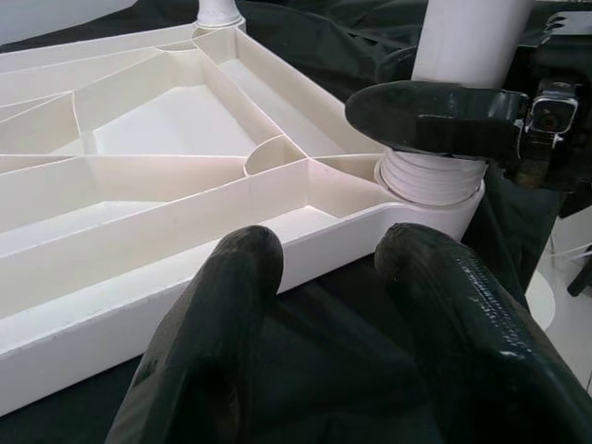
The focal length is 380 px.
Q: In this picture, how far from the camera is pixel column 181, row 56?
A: 234 mm
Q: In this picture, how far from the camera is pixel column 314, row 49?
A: 310 mm
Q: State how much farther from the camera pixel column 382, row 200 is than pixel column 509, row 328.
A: 74 mm
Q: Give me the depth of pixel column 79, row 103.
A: 188 mm
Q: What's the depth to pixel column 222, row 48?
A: 265 mm
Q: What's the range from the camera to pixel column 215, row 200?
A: 125 mm
